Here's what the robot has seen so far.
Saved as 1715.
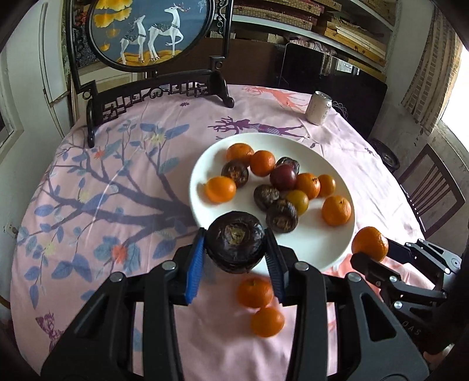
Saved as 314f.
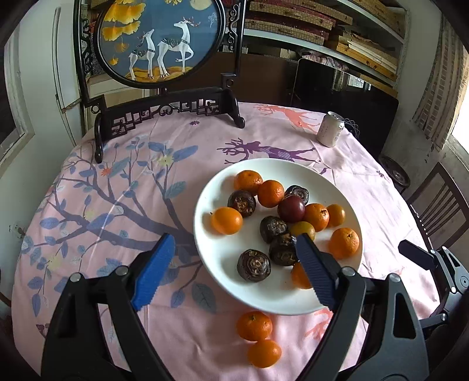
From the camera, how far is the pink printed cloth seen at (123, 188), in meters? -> 0.279 m
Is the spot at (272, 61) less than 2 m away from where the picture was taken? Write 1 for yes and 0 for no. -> 1
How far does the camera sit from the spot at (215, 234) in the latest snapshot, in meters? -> 0.228 m
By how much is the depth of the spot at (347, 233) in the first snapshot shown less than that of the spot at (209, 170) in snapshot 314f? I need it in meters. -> 0.111 m
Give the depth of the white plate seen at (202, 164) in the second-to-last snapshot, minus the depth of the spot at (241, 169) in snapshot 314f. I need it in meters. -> -0.038 m
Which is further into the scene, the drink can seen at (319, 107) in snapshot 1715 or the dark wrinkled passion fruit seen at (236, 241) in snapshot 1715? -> The drink can
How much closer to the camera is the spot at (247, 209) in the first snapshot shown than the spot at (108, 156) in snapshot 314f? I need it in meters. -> 0.092 m
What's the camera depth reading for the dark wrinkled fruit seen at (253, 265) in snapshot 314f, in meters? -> 0.186 m
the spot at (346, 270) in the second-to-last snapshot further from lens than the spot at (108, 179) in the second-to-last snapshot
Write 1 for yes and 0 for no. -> 0
